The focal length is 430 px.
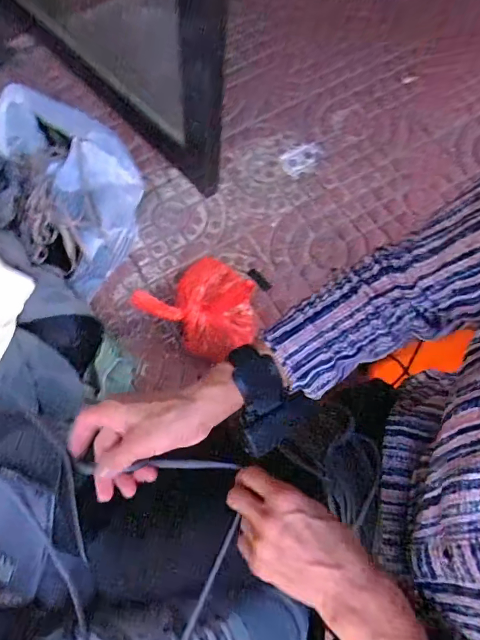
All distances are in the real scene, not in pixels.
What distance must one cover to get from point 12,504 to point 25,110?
2.737ft

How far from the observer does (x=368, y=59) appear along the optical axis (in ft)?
3.968

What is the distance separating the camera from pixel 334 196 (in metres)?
1.067

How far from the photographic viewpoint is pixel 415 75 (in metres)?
1.217

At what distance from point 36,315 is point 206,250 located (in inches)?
14.96

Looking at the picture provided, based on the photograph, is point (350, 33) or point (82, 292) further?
point (350, 33)

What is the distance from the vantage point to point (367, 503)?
396 mm

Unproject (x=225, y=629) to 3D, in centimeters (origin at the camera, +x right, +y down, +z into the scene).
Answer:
(-1.4, 28.1, 38.2)

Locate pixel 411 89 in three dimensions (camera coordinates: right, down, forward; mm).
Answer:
(426, -584, 1208)

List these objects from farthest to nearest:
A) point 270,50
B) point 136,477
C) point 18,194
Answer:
1. point 270,50
2. point 18,194
3. point 136,477

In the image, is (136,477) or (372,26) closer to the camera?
(136,477)

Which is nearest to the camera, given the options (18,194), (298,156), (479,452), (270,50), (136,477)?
(479,452)

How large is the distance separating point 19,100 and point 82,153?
0.820 ft

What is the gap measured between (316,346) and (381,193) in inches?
32.82

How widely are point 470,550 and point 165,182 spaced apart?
3.114 ft

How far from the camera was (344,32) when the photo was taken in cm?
111.2

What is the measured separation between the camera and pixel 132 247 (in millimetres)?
942

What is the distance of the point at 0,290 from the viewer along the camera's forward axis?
67.9cm

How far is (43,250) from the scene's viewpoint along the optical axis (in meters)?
0.833

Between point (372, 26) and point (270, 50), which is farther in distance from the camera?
point (372, 26)

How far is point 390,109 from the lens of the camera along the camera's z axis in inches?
47.06

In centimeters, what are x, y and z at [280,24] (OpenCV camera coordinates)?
(7.1, -56.6, 88.5)

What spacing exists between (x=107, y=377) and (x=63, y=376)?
3.46 inches
